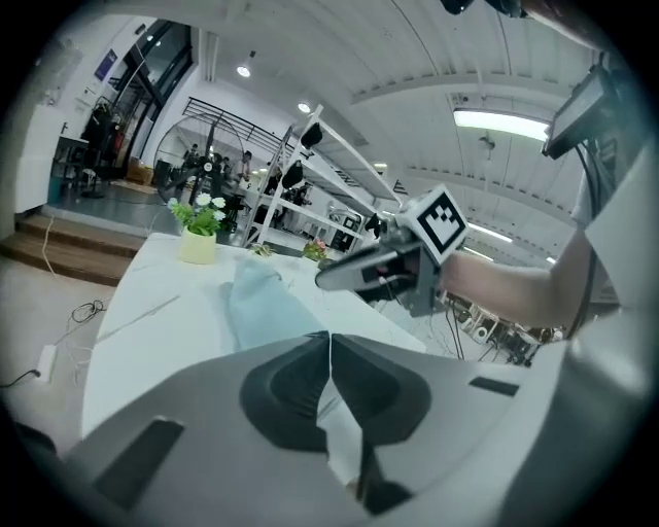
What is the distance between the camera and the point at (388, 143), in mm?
2360
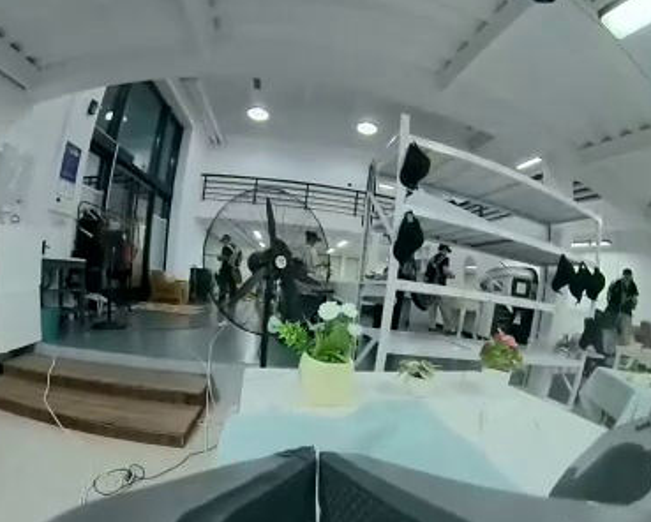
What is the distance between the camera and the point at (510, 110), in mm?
2243
